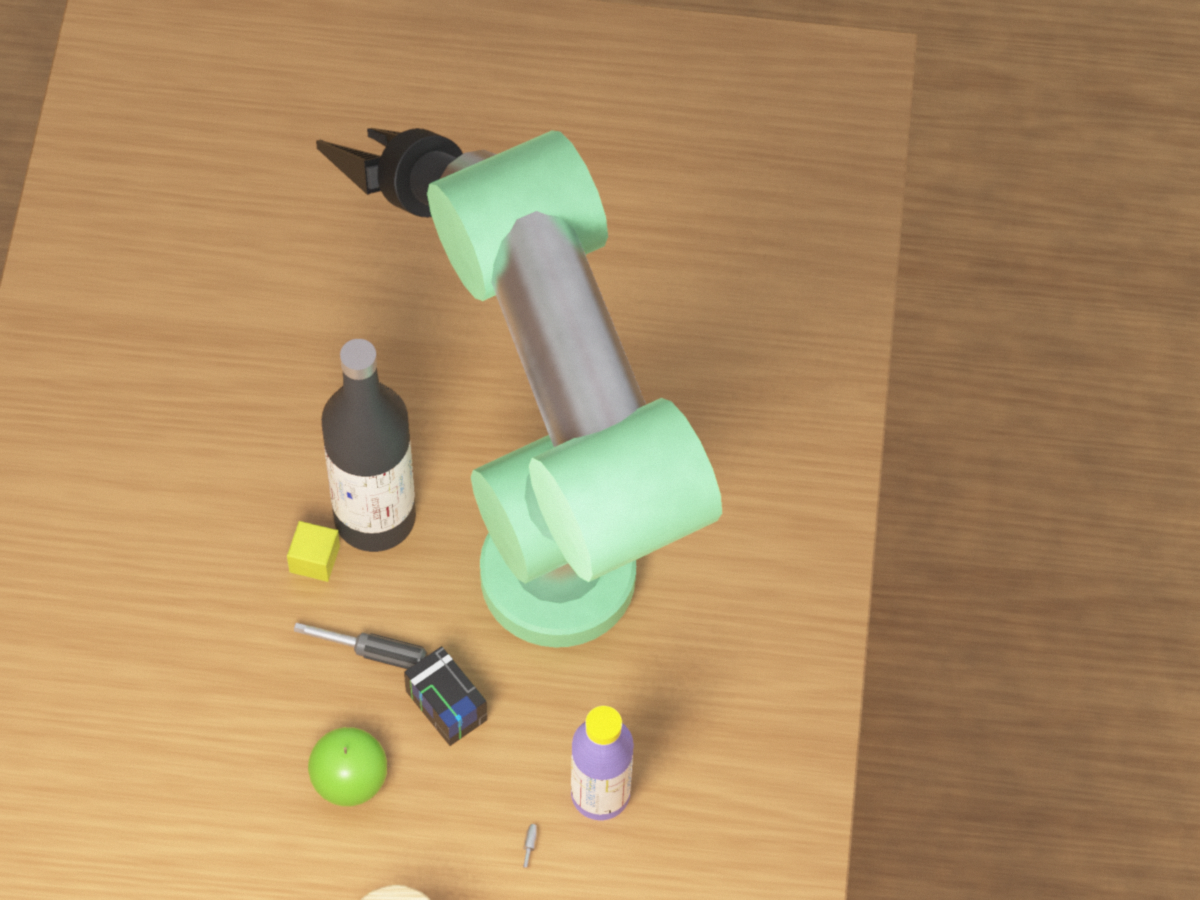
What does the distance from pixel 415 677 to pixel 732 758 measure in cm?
29.1

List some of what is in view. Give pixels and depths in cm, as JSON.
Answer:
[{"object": "plug", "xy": [529, 842], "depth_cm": 275.4}, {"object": "screwdriver", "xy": [371, 646], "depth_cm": 282.7}]

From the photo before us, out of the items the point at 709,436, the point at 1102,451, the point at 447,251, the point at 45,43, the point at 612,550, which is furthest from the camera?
the point at 45,43

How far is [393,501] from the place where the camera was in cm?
281.9

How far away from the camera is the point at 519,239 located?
2.612 m

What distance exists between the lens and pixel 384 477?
2770mm

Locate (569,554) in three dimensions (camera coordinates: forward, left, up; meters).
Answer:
(2.521, 0.024, -0.084)

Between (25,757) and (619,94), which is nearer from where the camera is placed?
(25,757)

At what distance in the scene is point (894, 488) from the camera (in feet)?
11.998

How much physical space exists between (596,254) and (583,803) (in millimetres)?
578

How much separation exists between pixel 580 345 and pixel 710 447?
1.414ft

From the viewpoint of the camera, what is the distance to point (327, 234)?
3.053 m

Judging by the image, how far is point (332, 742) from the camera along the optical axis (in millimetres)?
2740

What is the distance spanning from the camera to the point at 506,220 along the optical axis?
2.621 metres

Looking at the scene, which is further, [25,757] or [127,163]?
[127,163]

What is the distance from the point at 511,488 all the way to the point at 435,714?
9.13 inches

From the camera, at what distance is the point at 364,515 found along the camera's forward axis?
2.829 metres

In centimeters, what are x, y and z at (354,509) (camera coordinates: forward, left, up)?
(282.2, 22.0, -5.3)
